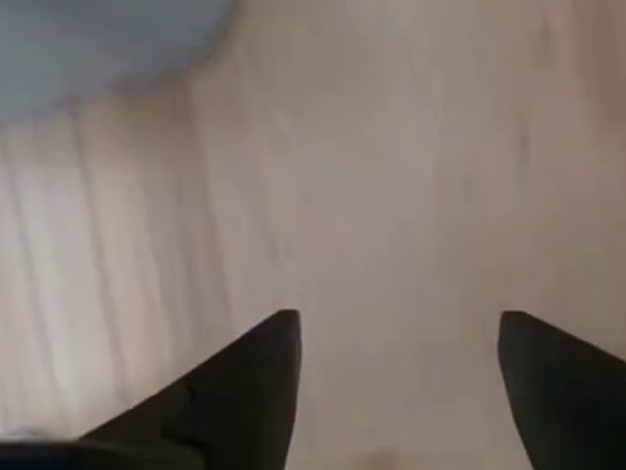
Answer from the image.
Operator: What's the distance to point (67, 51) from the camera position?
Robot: 0.150 m.
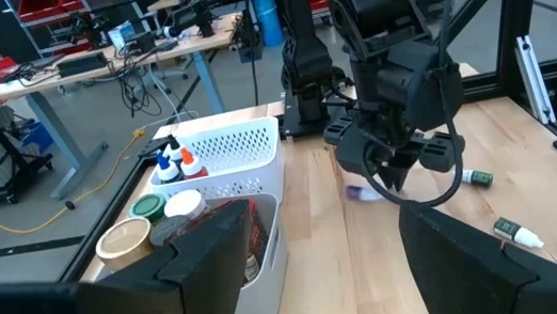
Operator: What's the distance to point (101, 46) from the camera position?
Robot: 2.455 m.
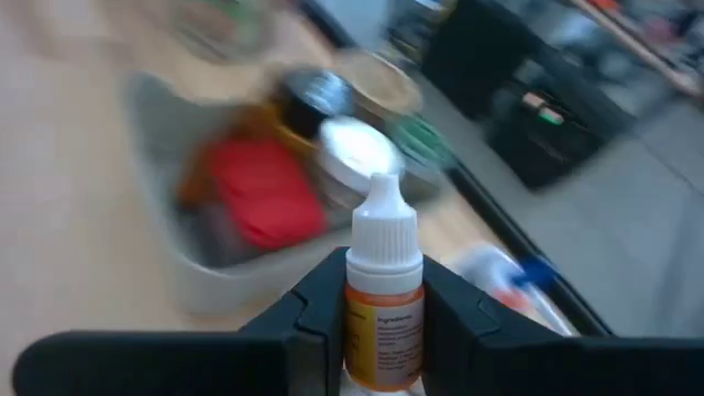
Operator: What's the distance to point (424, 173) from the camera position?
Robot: 0.226 m.
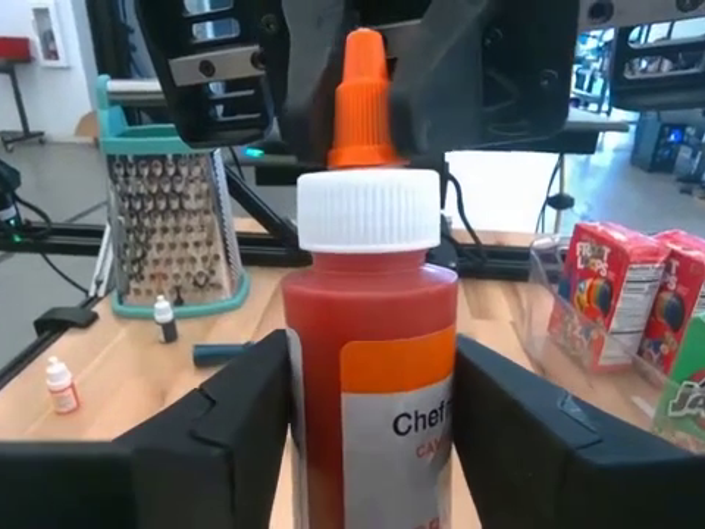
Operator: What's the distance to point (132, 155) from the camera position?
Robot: 0.468 m.
